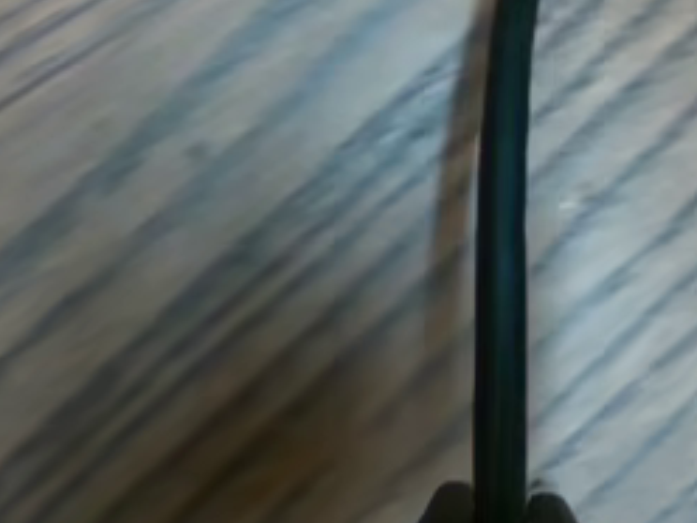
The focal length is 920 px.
Query: Less than 90 millimeters from the camera: is that where pixel <594, 127> is? (yes/no)
Result: no
Query: What's the 3D distance pixel <43, 82> to pixel <689, 201>? (Unit: millimeters) Use a full sentence.
Result: The distance from pixel <43, 82> to pixel <689, 201> is 94 millimeters.
Query: What is the depth value of pixel <77, 175>? (Unit: millimeters) Use a full sentence.
Result: Pixel <77, 175> is at a depth of 135 millimeters.
Query: is pixel <35, 1> further away than 92 millimeters from cam
(yes/no)
Result: yes
